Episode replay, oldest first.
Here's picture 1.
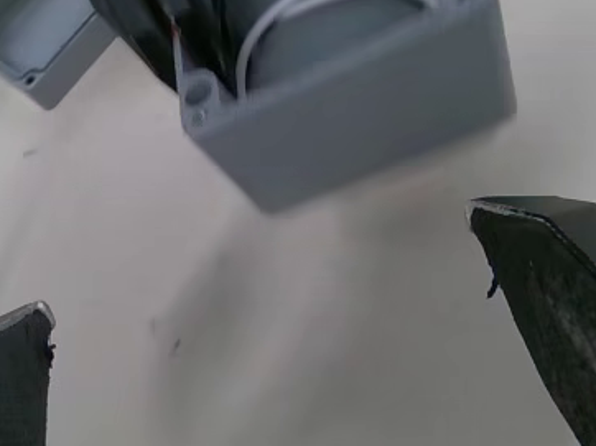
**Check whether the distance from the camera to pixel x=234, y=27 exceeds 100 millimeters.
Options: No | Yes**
Yes

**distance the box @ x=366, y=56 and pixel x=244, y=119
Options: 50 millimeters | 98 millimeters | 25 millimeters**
25 millimeters

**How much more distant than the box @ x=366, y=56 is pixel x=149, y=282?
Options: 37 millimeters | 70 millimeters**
70 millimeters

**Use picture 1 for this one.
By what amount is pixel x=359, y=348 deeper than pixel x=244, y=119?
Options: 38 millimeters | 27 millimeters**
38 millimeters

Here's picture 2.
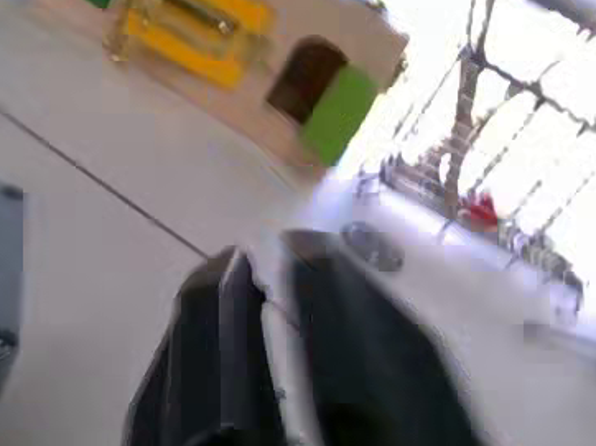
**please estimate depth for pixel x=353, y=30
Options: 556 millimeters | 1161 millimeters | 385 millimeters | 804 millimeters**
556 millimeters

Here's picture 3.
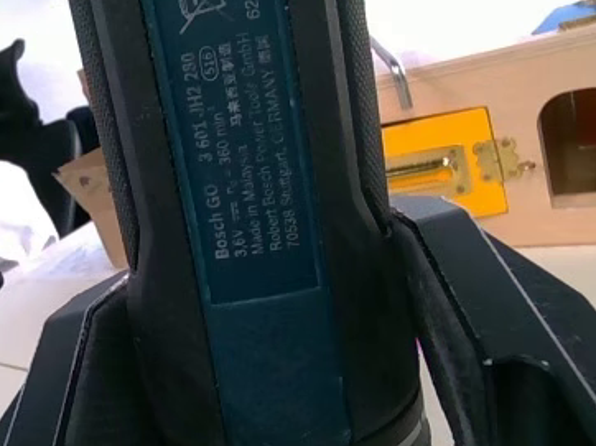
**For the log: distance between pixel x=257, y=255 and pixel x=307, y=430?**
23 millimeters

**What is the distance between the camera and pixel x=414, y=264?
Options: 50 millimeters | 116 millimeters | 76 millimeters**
76 millimeters

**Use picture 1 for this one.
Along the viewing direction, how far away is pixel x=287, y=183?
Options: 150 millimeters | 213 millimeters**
150 millimeters

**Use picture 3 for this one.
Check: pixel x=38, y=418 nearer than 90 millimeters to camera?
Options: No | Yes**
Yes

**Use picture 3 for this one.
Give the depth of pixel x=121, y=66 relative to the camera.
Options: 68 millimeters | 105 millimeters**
68 millimeters

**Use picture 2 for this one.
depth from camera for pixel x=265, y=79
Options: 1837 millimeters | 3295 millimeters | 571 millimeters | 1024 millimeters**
571 millimeters

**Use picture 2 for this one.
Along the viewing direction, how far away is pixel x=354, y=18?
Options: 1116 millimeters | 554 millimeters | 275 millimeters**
554 millimeters

